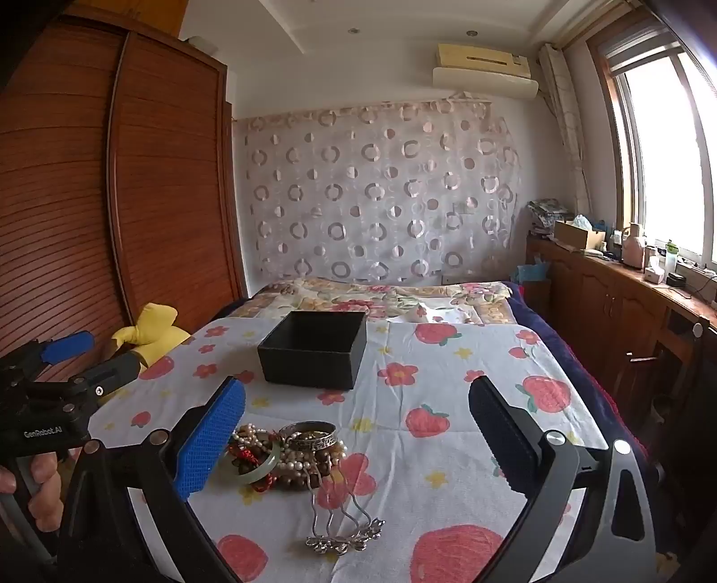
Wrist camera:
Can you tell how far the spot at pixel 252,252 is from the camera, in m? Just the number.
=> 2.35
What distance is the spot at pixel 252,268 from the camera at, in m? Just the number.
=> 2.41
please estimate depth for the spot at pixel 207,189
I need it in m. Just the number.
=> 1.12
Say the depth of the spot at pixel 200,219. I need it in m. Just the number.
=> 1.10
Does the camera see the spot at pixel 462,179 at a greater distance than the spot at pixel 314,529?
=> Yes
